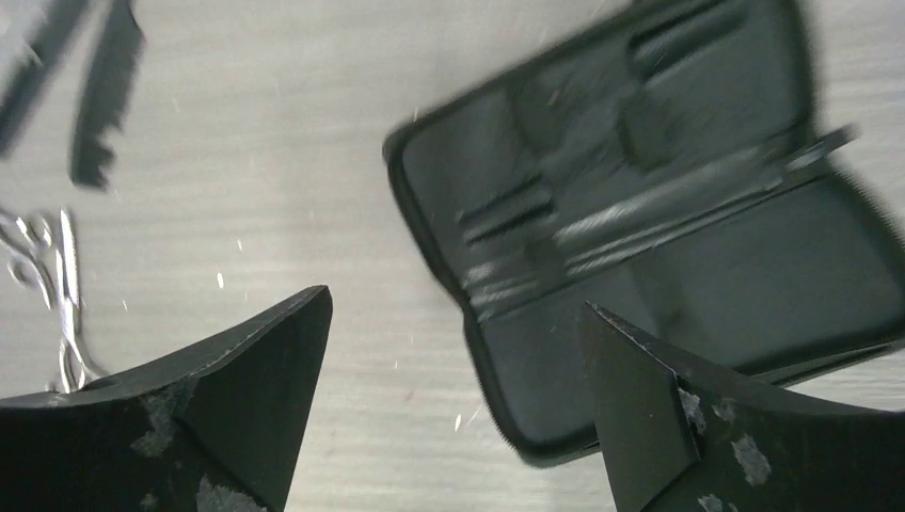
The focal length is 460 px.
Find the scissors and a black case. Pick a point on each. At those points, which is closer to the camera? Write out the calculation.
Scissors: pixel (45, 237), depth ≈ 33.0 cm
Black case: pixel (620, 181), depth ≈ 25.2 cm
Comparison: 25.2 < 33.0
Answer: black case
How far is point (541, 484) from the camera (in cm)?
29.1
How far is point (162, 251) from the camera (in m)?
0.316
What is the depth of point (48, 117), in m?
0.318
